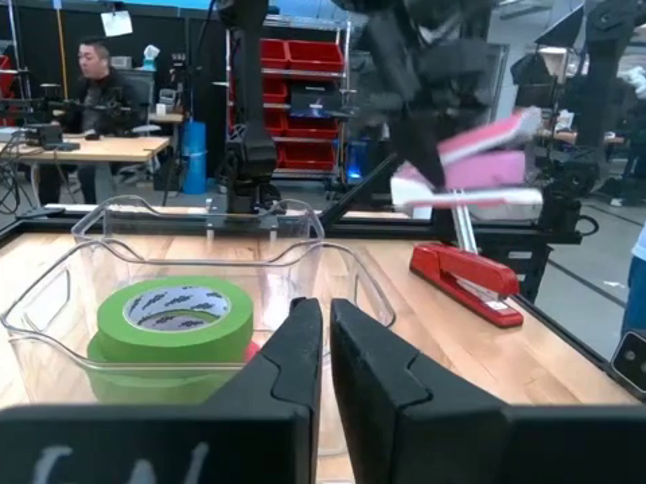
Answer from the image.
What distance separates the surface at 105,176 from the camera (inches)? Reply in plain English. From where the picture was taken, the surface at 105,176 is about 87 inches away.
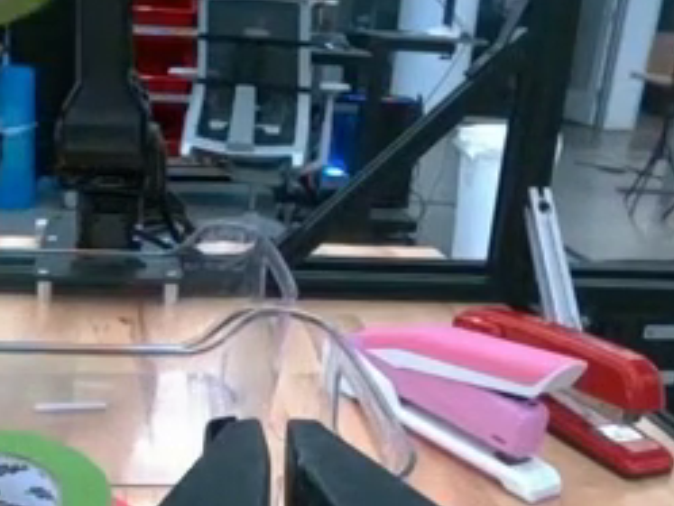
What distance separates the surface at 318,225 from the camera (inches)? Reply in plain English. From where the picture was taken, the surface at 318,225 is about 31 inches away.
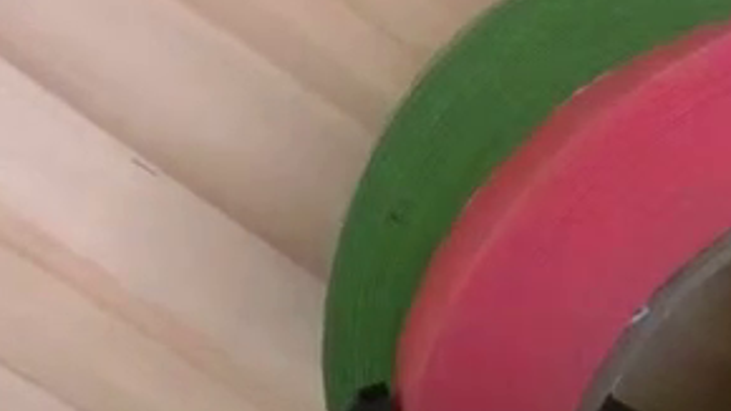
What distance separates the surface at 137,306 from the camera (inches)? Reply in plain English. From where the picture was taken, the surface at 137,306 is about 6 inches away.
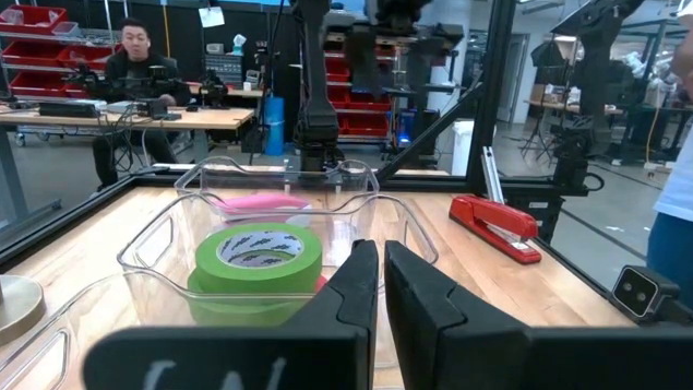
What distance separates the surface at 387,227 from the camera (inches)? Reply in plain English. From where the picture was taken, the surface at 387,227 is about 23 inches away.
